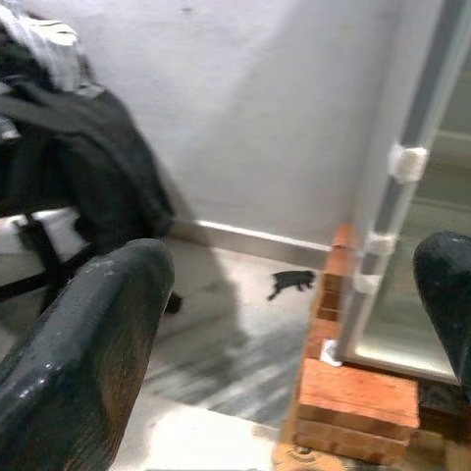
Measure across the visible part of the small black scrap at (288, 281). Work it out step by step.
Real size ≈ 12.2 cm
Opposite edges: (274, 286), (314, 274)
Size in the image = √((314 − 274)² + (286 − 274)²) = 42 px
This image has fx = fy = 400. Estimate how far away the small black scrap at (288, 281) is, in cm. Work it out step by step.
Distance = focal length × real size / size in the image = 400 × 12.2 / 42 = 116.2 cm
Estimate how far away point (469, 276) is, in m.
0.078
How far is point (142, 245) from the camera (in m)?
0.094
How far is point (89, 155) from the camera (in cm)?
62.4
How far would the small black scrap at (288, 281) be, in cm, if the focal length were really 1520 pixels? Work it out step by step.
Distance = focal length × real size / size in the image = 1520 × 12.2 / 42 = 441.5 cm
